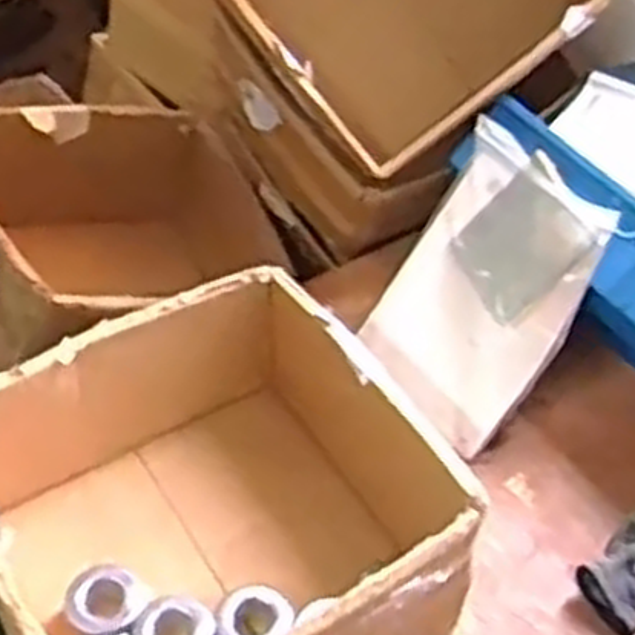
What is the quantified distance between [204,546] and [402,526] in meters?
0.205

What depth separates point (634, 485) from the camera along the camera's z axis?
1.109 metres

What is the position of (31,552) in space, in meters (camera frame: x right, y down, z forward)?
(-0.238, 0.196, 0.986)

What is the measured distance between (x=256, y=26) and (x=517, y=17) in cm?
26.8

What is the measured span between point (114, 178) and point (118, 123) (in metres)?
0.073

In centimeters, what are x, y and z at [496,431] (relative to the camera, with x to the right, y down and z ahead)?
(16.9, 10.8, 108.4)

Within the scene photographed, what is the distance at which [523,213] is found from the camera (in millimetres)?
1056

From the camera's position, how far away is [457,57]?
3.918ft

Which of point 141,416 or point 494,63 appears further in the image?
point 494,63

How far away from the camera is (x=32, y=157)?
4.410ft

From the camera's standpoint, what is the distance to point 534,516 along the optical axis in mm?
1054

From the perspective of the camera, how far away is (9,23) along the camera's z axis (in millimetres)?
2445

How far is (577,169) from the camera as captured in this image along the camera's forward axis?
1.060 m

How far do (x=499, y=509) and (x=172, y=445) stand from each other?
308mm

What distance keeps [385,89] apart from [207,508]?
19.28 inches

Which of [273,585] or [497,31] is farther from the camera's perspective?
[497,31]

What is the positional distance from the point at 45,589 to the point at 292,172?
20.91 inches

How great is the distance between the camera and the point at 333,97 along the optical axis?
1260 millimetres

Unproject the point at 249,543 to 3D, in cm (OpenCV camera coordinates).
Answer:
(-5.9, 19.7, 101.6)

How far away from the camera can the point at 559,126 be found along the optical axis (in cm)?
117.8
